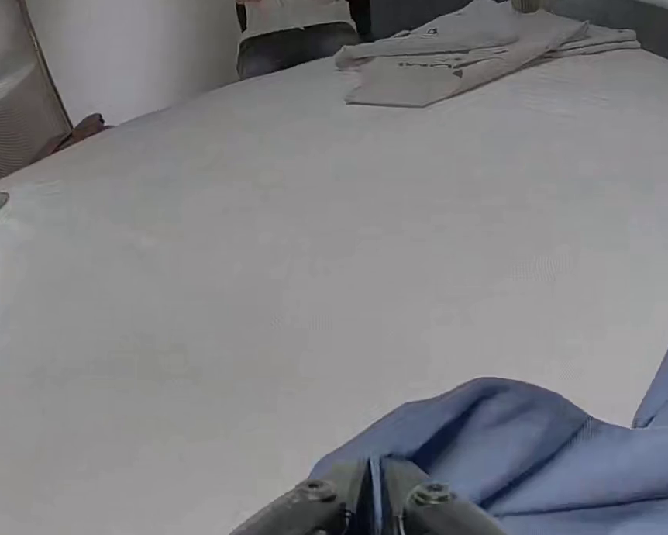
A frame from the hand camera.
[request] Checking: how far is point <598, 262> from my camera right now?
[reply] 30 cm
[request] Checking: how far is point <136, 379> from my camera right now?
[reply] 32 cm
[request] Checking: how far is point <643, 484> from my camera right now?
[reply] 15 cm
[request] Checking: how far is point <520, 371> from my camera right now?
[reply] 25 cm
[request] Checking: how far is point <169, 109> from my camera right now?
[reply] 92 cm
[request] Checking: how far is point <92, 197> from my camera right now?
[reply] 63 cm
